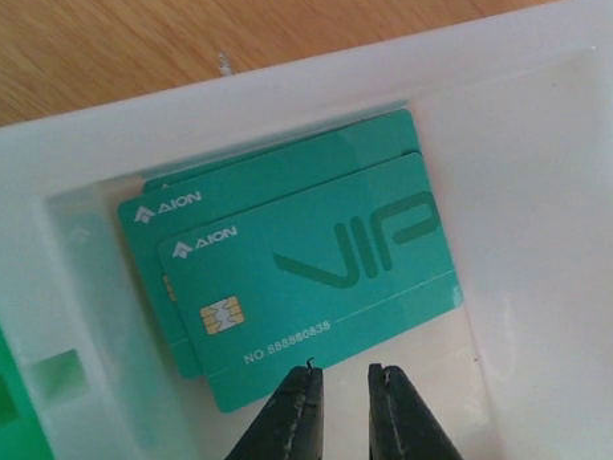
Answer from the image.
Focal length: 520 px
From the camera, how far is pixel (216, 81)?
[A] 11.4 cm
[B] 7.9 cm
[B]
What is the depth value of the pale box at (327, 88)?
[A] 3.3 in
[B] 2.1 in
[A]
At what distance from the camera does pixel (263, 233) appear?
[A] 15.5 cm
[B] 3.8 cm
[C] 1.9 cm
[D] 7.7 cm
[A]
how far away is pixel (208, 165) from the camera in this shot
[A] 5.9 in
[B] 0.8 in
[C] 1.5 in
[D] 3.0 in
[A]
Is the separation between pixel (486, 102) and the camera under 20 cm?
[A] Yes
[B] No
[A]
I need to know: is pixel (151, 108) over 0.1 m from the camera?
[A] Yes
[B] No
[B]
